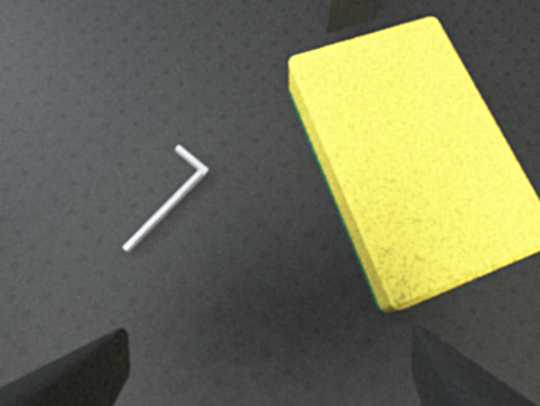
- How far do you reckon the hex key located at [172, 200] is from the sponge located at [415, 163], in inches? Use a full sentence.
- Measured point to point, the hex key located at [172, 200] and the sponge located at [415, 163] are 4.1 in apart.
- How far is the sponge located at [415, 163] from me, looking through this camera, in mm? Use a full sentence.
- Relative to the camera, the sponge located at [415, 163] sits at a depth of 176 mm.
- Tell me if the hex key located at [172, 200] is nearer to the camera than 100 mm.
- No
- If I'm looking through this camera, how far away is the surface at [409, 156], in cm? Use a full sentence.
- The distance from the camera to the surface at [409, 156] is 17.7 cm.
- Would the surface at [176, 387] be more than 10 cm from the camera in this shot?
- Yes
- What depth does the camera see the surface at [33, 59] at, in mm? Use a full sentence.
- The distance between the lens and the surface at [33, 59] is 228 mm.
